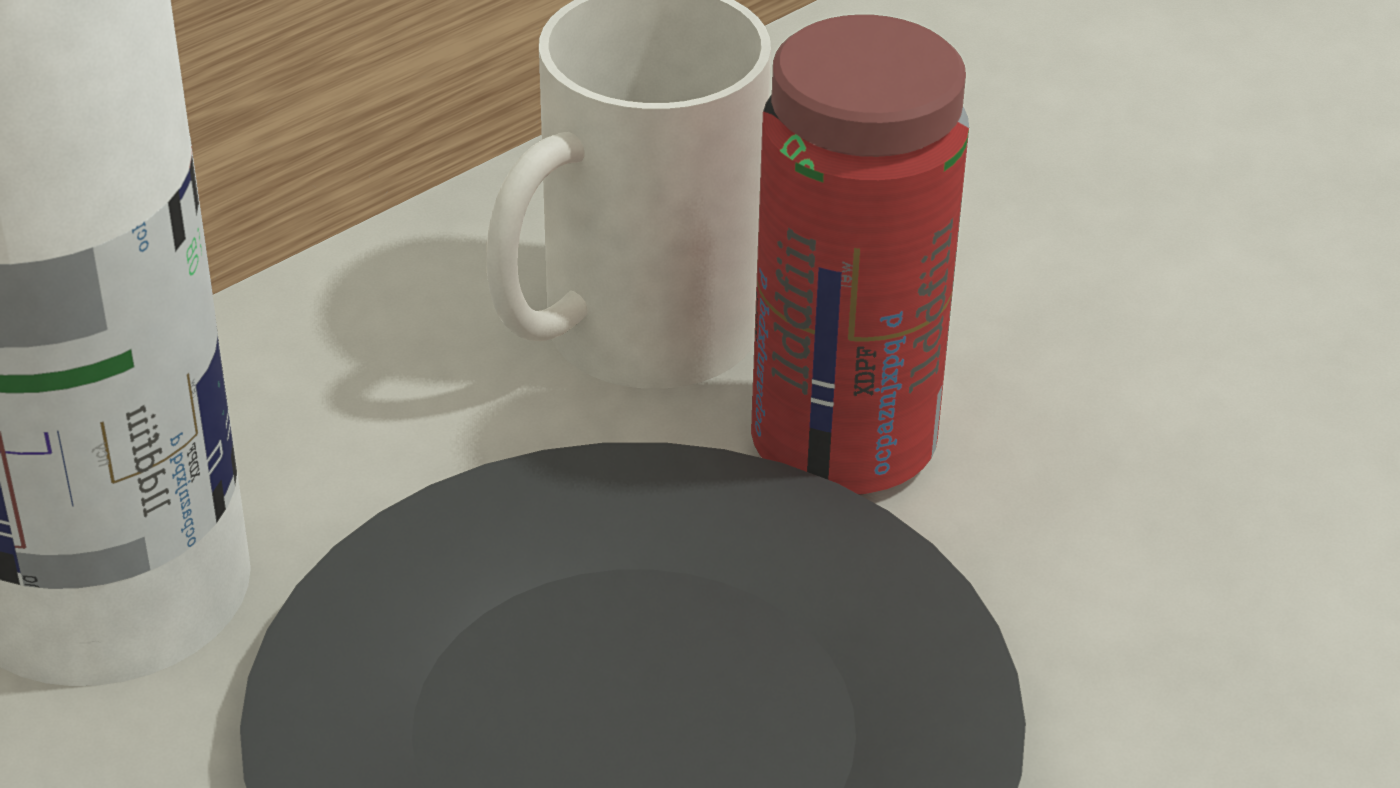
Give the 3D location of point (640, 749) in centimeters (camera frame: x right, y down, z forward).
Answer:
(-1.7, 10.1, 71.3)

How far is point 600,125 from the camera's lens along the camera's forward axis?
30.53 inches

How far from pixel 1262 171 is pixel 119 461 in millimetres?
461

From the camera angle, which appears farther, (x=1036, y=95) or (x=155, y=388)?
(x=1036, y=95)

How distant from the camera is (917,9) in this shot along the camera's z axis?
102.4 cm

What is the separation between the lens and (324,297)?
0.874 metres

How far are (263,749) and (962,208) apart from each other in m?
0.353

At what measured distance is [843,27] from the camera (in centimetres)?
73.8

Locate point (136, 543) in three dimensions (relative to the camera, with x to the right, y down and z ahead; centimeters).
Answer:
(-15.8, 4.2, 70.5)

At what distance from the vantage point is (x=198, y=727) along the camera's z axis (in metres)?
0.722

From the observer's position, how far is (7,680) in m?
0.735

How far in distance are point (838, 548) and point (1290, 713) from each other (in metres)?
0.142

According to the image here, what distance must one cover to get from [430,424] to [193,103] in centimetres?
134.2

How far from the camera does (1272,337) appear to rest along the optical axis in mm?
865

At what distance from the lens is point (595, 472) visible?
788 millimetres

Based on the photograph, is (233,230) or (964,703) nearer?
(964,703)

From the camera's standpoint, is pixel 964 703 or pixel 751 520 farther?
pixel 751 520
